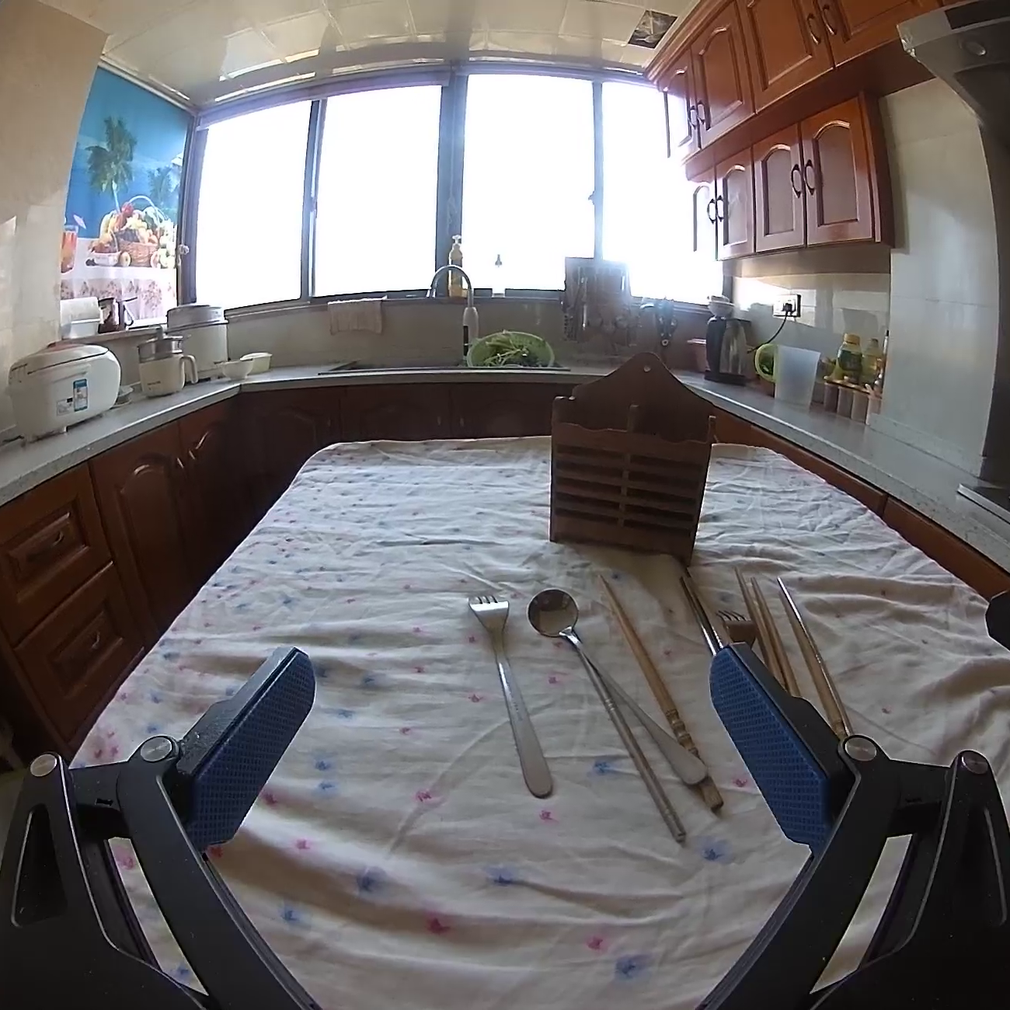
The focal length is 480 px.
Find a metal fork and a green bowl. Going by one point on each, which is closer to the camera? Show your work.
Metal fork: at (513, 684), depth ≈ 28.1 cm
Green bowl: at (511, 350), depth ≈ 163.6 cm
Depths: 28.1 < 163.6
Closer: metal fork
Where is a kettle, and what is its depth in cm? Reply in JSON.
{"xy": [727, 350], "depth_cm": 143.3}
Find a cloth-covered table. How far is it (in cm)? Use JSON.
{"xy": [377, 871], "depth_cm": 15.8}
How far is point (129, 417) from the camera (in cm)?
92.1
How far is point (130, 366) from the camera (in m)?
1.258
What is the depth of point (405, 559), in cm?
42.6
